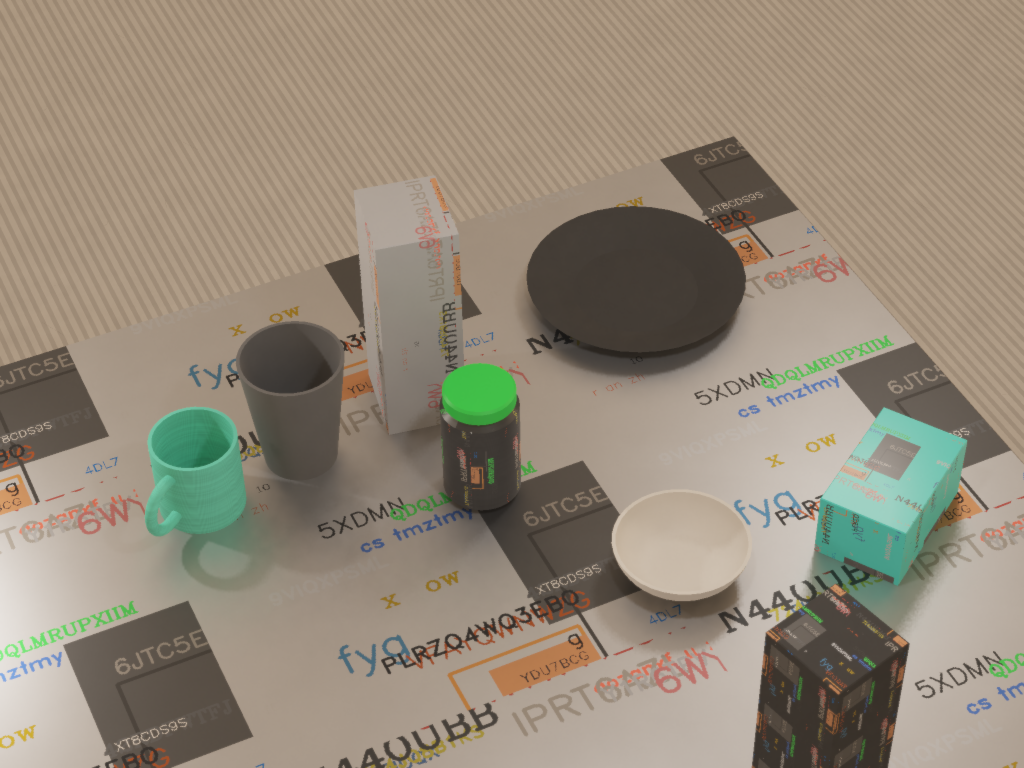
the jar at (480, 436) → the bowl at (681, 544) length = 0.2 metres.
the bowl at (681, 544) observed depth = 1.8 metres.
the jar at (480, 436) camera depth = 1.8 metres.
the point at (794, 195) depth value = 3.6 metres.
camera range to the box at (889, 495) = 1.8 metres.
